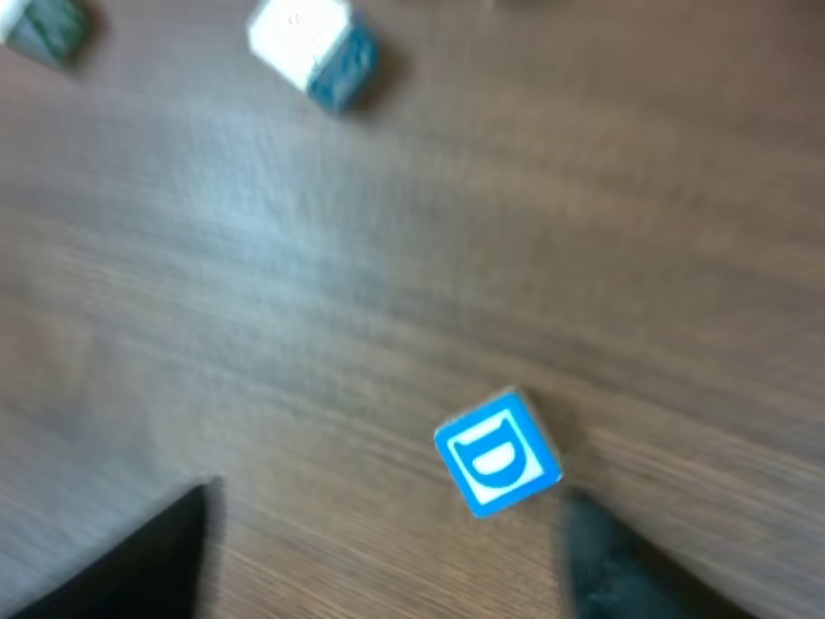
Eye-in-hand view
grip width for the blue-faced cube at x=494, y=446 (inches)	1.3
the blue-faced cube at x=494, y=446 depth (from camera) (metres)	0.179
